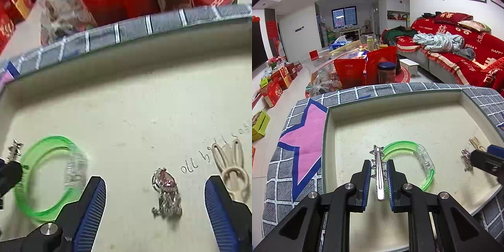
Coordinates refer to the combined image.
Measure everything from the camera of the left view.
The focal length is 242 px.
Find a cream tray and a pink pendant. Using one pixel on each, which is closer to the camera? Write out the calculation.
Cream tray: pixel (145, 105), depth ~ 21.4 cm
Pink pendant: pixel (166, 194), depth ~ 15.4 cm
Compare the depths: 15.4 < 21.4
Answer: pink pendant
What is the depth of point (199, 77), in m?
0.216
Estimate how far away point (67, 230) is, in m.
0.077
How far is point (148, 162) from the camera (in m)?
0.181
